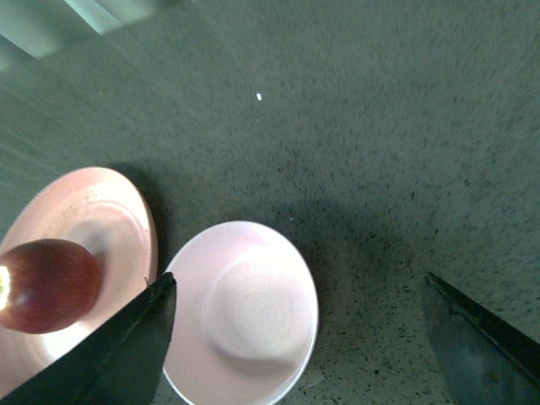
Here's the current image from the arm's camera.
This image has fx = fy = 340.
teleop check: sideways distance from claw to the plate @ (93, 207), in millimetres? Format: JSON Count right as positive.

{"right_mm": -209}

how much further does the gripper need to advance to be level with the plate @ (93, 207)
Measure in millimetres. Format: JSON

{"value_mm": 250}

